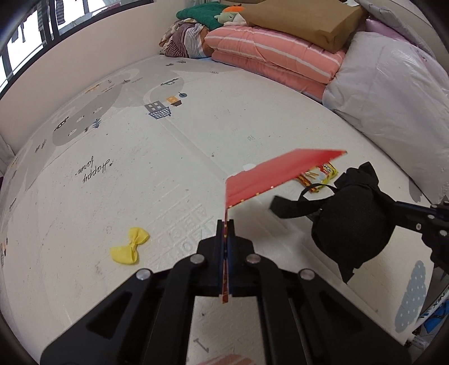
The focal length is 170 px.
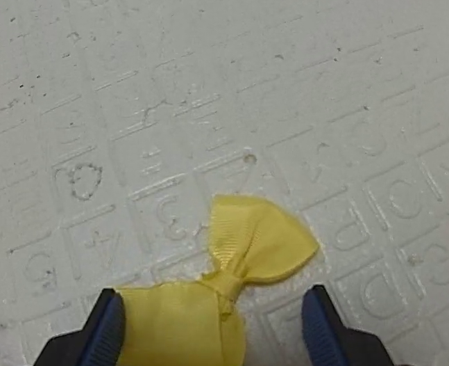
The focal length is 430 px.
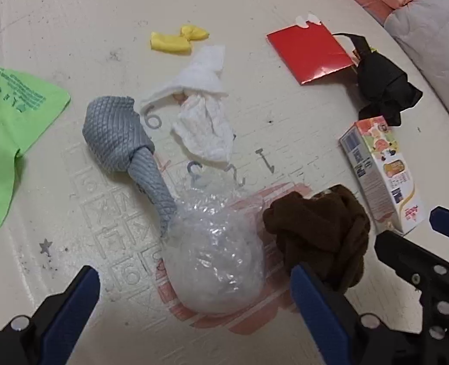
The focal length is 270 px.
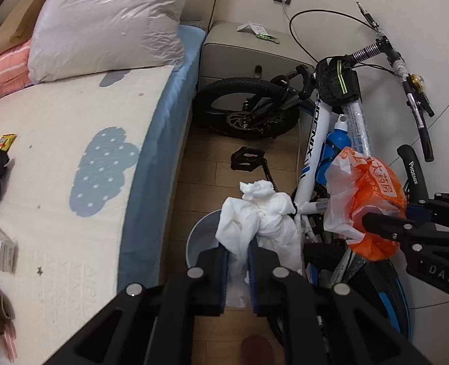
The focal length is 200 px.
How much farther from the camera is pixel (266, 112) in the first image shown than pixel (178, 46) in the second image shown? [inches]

8.7 inches

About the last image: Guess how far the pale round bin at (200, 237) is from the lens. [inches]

19.2 inches

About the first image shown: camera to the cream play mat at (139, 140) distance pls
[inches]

13.3 inches

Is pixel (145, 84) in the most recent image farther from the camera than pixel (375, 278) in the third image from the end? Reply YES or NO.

YES

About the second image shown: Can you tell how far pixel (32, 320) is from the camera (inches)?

4.8 inches

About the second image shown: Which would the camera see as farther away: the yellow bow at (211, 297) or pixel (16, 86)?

Pixel (16, 86)

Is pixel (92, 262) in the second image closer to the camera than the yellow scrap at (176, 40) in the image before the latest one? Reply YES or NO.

YES

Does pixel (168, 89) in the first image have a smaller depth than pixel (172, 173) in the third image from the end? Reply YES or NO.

NO

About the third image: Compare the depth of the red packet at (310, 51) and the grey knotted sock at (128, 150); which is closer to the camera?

The grey knotted sock

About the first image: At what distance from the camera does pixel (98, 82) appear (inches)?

30.4 inches

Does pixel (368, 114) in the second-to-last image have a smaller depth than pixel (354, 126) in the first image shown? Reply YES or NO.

YES

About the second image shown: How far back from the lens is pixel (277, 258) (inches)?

4.9 inches

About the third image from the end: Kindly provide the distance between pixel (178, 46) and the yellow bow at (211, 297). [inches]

4.0 inches

